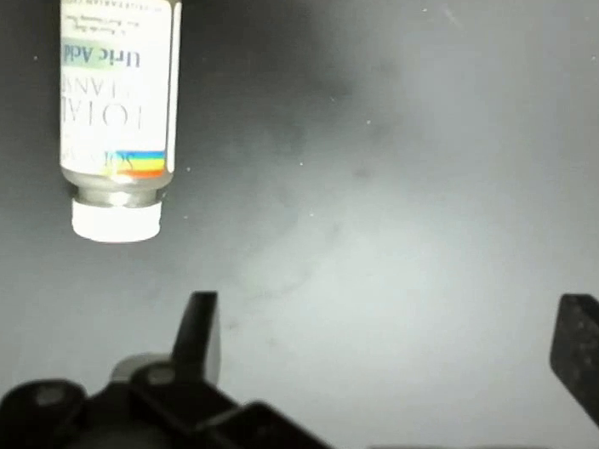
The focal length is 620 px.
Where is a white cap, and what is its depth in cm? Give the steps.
Location: (113, 225)
Edge pixels: (71, 220), (159, 223)
Size in pixels = √((159 − 71)² + (223 − 220)²) = 88 px
Actual size ≈ 3.8 cm
Depth = focal length × actual size / size in pixels = 620 × 3.8 / 88 = 26.8 cm
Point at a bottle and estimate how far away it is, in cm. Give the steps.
Location: (117, 10)
Edge pixels: (61, 107), (175, 112)
Size in pixels = √((175 − 61)² + (112 − 107)²) = 114 px
Actual size ≈ 4.7 cm
Depth = focal length × actual size / size in pixels = 620 × 4.7 / 114 = 25.6 cm
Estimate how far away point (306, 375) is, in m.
0.353
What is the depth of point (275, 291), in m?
0.337
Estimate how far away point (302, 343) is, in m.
0.347
